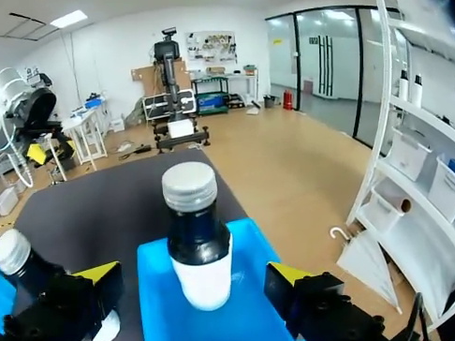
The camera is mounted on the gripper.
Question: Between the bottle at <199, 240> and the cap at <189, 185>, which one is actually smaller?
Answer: The cap.

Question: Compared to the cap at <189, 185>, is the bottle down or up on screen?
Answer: Down.

